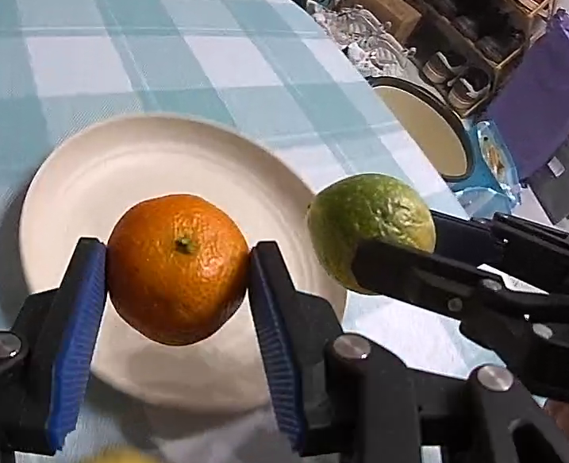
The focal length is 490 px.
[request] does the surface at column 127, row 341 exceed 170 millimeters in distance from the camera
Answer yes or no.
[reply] yes
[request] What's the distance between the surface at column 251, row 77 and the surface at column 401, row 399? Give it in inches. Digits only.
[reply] 15.8
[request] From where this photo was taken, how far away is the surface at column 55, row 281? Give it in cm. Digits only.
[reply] 23.8
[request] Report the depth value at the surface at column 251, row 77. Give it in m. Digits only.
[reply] 0.436
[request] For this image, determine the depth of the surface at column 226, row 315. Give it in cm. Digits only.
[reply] 12.7
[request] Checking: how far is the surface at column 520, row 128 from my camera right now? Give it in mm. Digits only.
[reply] 1449
